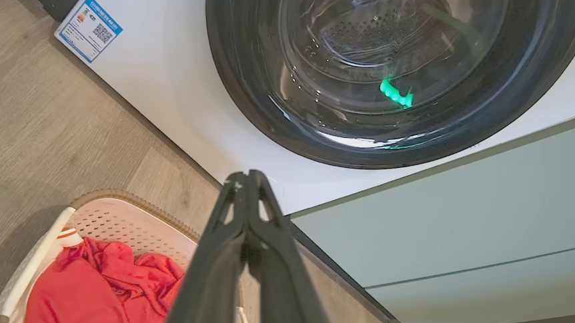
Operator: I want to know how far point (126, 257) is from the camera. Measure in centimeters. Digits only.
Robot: 46.2
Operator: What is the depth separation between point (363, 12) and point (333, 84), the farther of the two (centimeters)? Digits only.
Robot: 7.1
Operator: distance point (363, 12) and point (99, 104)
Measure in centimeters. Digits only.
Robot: 48.8
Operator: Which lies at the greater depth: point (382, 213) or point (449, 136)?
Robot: point (382, 213)
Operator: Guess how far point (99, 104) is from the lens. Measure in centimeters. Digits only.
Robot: 57.9
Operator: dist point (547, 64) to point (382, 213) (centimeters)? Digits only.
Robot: 43.7
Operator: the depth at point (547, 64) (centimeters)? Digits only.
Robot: 45.5
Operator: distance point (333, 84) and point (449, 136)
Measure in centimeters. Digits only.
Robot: 20.4
